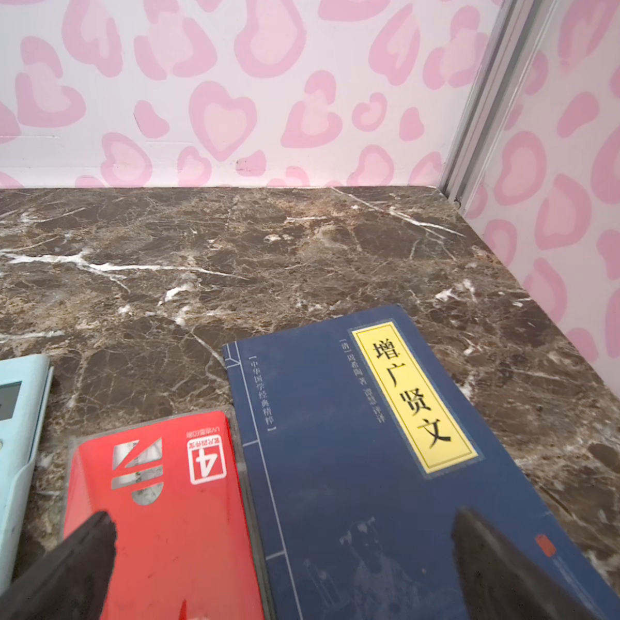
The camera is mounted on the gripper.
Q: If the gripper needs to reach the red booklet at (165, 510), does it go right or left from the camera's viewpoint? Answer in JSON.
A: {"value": "left"}
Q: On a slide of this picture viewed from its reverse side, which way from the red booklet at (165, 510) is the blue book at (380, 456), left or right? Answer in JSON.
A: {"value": "left"}
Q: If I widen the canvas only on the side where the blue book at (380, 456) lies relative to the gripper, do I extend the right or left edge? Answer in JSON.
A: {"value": "right"}
